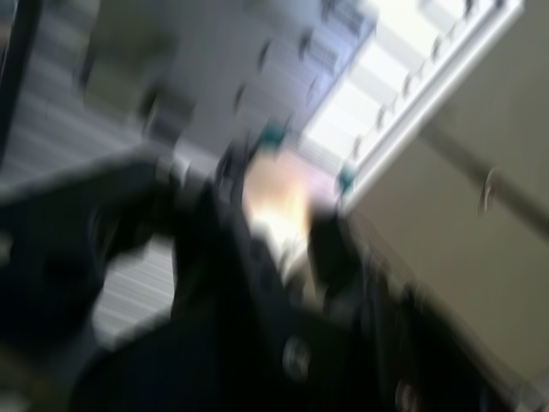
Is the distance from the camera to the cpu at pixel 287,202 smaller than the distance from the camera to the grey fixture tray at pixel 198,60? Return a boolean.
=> True
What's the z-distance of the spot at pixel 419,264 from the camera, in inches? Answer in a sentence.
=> The spot at pixel 419,264 has a depth from the camera of 61.8 inches.
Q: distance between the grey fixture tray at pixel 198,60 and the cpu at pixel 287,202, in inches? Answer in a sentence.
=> distance from the grey fixture tray at pixel 198,60 to the cpu at pixel 287,202 is roughly 9.2 inches
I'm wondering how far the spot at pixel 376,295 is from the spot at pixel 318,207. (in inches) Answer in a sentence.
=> Measured point to point, the spot at pixel 318,207 and the spot at pixel 376,295 are 2.3 inches apart.
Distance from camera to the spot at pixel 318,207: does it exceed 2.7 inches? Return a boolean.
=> True
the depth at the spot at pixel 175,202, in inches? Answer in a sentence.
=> The camera sees the spot at pixel 175,202 at a depth of 3.9 inches.
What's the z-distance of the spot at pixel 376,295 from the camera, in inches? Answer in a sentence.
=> Measured from the camera, the spot at pixel 376,295 is 3.7 inches away.
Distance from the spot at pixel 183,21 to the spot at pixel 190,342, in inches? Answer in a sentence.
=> A string stretched from the spot at pixel 190,342 to the spot at pixel 183,21 would measure 12.3 inches.
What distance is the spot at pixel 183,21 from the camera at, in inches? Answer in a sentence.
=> The camera is separated from the spot at pixel 183,21 by 11.9 inches.
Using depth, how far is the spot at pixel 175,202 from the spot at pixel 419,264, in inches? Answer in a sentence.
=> From the spot at pixel 175,202 to the spot at pixel 419,264 it is 65.2 inches.
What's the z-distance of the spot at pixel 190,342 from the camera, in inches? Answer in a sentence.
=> From the lens, the spot at pixel 190,342 is about 2.6 inches away.
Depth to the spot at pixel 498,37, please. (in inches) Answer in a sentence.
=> The camera sees the spot at pixel 498,37 at a depth of 42.2 inches.
